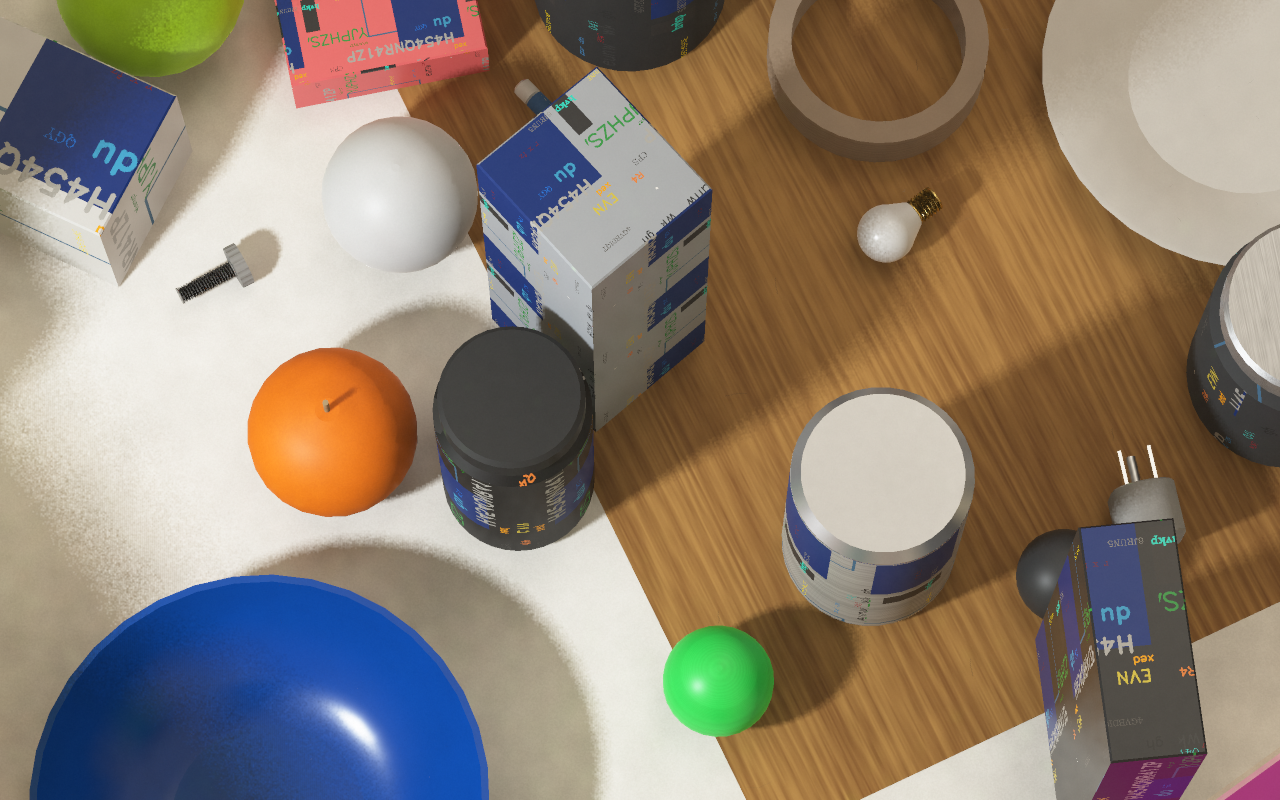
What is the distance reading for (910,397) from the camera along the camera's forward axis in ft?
5.578

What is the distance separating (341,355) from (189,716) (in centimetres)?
16.4

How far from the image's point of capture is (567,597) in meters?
1.789

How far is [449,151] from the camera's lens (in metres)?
1.787

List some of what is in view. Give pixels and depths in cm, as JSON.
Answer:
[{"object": "can", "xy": [876, 505], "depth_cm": 168.6}, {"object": "box", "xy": [1121, 668], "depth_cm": 159.3}]

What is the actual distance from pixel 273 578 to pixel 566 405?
15.3 centimetres

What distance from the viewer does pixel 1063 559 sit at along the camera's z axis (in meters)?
1.752

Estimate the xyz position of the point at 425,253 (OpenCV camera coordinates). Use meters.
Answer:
(-0.091, -0.062, 1.788)

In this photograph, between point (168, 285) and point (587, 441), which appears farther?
point (168, 285)

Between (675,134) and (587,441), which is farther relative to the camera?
(675,134)

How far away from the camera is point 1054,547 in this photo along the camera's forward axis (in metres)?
1.756

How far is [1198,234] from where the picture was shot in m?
1.821

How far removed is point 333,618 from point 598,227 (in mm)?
226

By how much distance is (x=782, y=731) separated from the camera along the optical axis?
1.772 meters

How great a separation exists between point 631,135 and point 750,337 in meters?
0.202

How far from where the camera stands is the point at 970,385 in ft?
5.958

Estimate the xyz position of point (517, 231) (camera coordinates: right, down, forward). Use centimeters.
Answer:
(-4.8, -6.6, 166.1)
